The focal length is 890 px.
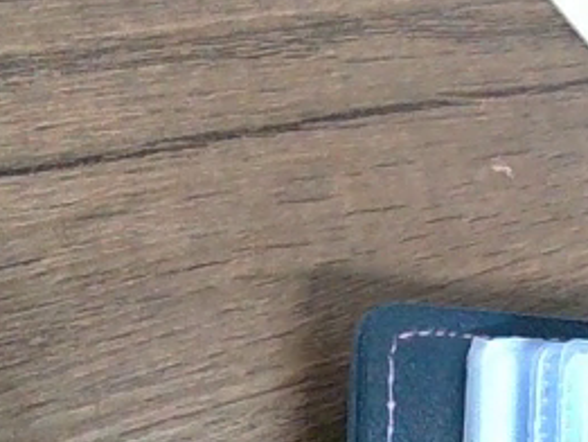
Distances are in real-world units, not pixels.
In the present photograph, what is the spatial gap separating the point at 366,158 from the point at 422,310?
26 millimetres

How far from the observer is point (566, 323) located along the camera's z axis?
0.121 m

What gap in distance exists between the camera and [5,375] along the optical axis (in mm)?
93

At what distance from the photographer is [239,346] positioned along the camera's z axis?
107mm

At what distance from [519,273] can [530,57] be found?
0.033m

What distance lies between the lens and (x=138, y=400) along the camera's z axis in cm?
10.0

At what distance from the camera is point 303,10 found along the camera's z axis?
121mm

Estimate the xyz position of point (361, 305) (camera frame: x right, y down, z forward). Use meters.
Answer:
(0.009, 0.011, 0.116)

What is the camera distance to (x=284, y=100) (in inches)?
4.59

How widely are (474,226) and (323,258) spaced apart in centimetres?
2.5

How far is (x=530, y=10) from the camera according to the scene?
14.0 cm

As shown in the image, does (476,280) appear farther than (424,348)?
Yes

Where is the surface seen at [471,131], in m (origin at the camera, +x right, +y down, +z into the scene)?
(0.025, -0.012, 0.130)

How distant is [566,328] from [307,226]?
1.47 inches

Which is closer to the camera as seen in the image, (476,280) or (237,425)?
(237,425)

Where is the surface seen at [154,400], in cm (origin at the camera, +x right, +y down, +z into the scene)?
(-1.6, 2.1, 10.1)

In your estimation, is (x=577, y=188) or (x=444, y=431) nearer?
(x=444, y=431)

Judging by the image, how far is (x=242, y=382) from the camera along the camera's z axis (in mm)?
106

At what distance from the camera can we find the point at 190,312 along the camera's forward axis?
105mm

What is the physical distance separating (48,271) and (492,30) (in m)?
0.075

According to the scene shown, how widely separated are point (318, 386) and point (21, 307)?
0.039m
